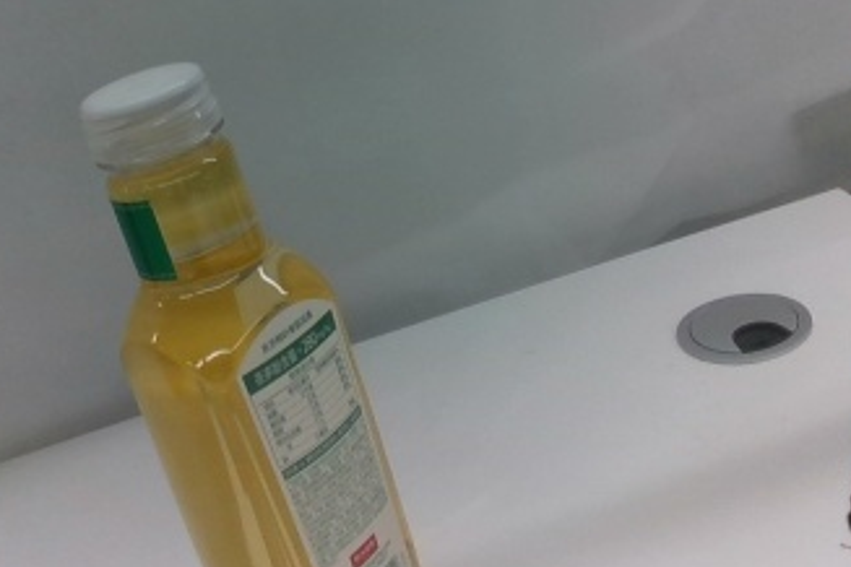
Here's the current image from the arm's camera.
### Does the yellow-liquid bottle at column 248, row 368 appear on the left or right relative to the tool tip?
Left.

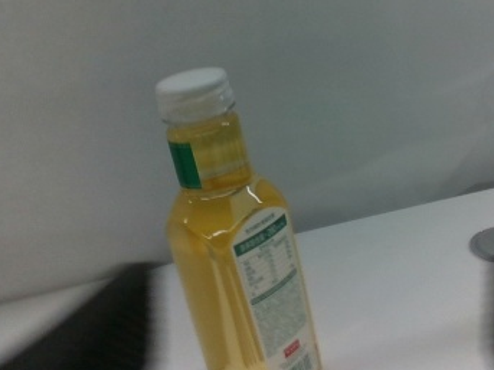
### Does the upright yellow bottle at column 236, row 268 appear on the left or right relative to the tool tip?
Left.

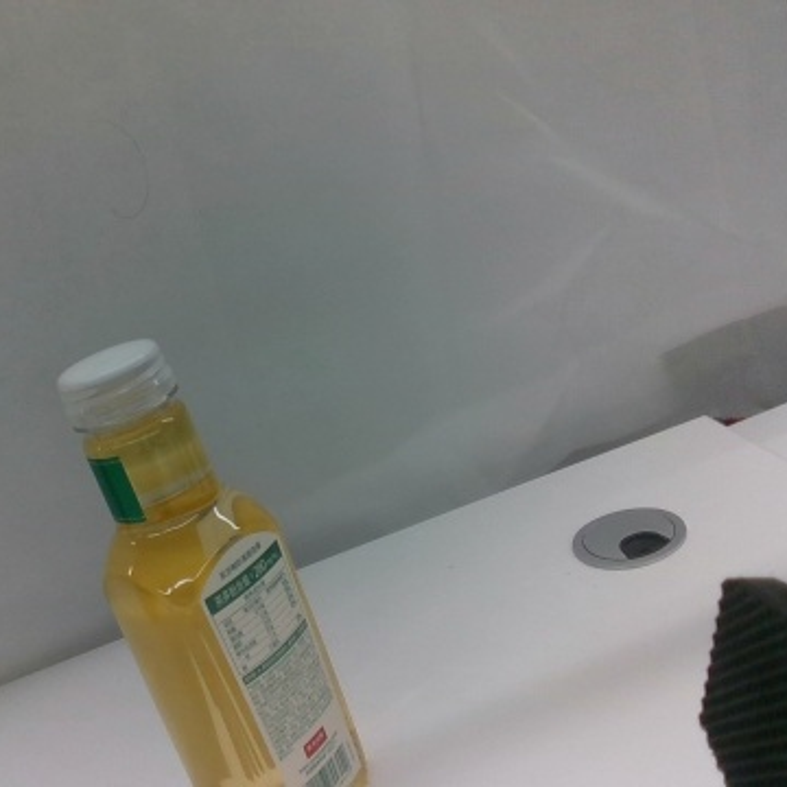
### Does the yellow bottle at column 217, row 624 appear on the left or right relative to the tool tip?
Left.

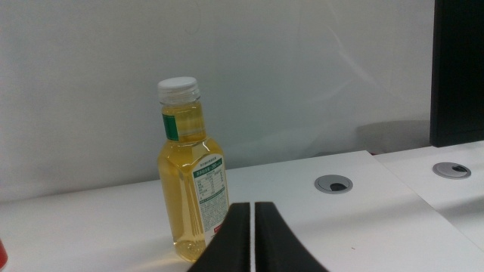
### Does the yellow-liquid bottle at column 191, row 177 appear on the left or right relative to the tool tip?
Left.

